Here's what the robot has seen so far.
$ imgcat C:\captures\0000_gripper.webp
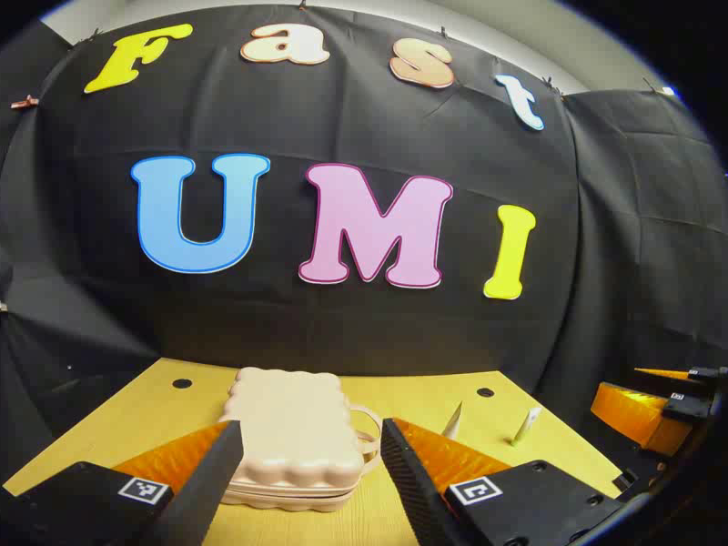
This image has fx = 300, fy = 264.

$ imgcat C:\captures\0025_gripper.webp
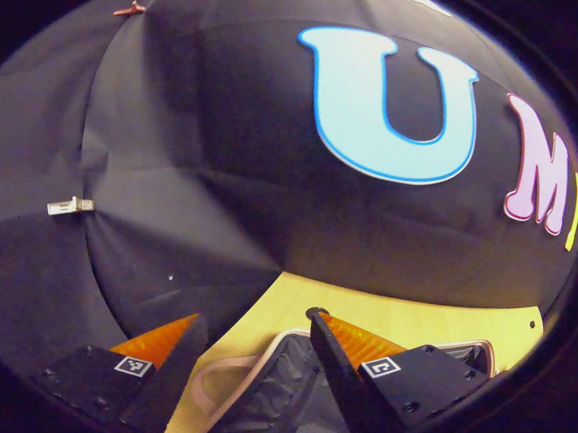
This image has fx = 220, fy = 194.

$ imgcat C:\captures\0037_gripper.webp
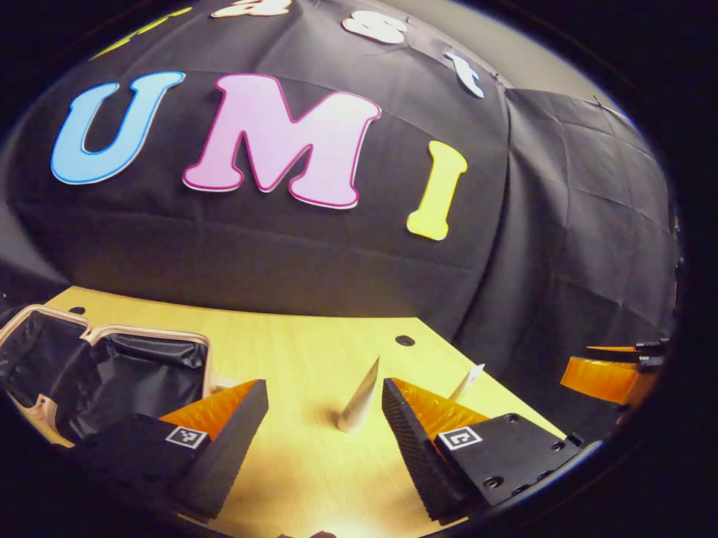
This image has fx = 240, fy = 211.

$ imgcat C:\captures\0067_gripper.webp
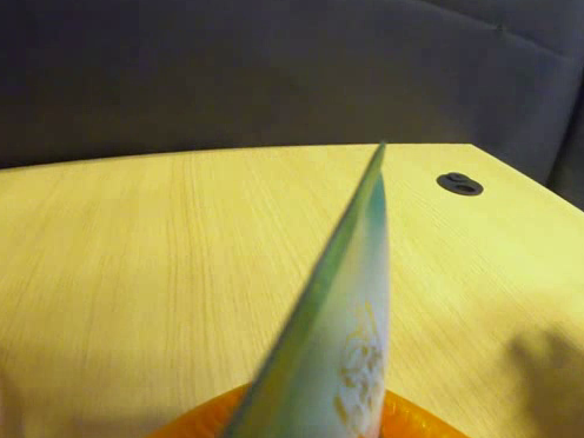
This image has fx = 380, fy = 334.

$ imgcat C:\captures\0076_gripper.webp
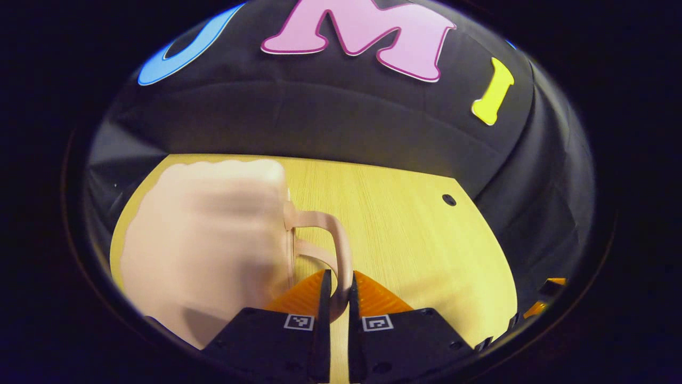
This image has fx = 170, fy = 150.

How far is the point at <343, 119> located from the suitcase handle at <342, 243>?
32.9cm
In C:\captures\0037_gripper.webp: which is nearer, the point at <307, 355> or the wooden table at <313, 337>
The point at <307, 355>
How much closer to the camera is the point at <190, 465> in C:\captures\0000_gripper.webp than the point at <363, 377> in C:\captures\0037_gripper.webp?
35.6cm
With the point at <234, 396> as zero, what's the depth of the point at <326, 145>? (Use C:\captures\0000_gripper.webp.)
20.8cm
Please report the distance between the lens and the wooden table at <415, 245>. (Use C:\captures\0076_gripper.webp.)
36.1cm
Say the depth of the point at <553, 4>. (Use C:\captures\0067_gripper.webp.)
38.3cm
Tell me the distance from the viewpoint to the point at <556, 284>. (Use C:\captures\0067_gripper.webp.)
25.9cm
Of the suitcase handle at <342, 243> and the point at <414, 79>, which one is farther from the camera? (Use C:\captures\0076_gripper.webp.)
The point at <414, 79>
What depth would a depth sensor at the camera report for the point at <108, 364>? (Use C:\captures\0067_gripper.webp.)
18.0cm
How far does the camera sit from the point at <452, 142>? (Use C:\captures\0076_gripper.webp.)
43.2cm
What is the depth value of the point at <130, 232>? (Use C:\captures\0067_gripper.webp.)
29.4cm
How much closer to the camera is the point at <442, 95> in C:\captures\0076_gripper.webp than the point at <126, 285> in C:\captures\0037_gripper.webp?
9.3cm
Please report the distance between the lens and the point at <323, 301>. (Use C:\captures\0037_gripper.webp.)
61.4cm
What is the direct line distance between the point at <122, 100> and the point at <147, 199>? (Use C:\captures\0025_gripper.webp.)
28.2cm
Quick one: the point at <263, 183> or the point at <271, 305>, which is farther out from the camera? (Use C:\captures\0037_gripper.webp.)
The point at <271, 305>
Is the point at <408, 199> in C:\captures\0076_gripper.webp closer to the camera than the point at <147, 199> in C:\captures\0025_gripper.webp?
No
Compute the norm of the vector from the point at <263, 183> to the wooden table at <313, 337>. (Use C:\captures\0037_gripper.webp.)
40.4cm
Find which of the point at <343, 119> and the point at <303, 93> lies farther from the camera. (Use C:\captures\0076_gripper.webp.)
The point at <343, 119>
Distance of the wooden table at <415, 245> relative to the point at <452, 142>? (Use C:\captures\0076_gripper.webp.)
37.8cm
